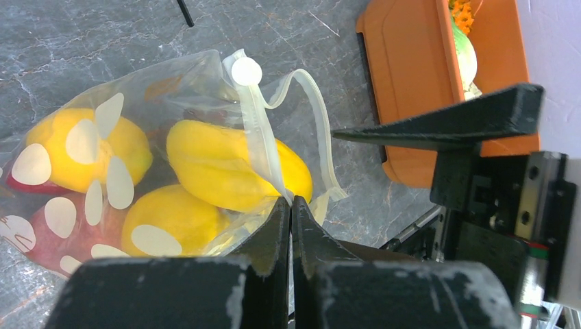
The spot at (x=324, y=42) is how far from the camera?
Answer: 481 millimetres from the camera.
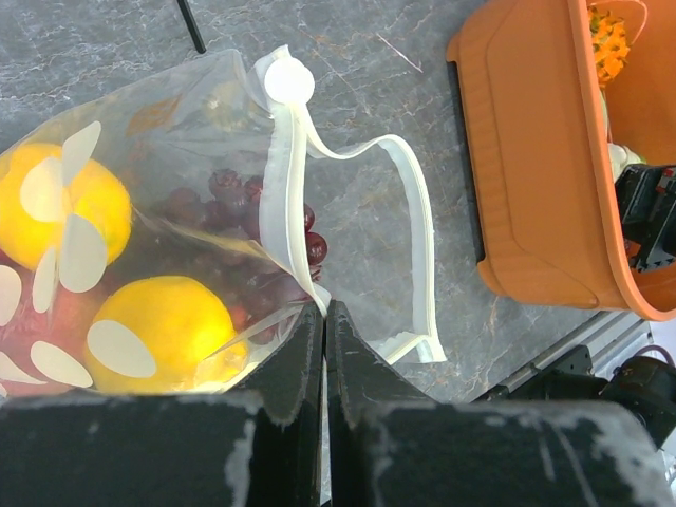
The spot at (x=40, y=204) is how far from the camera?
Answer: 190 millimetres from the camera.
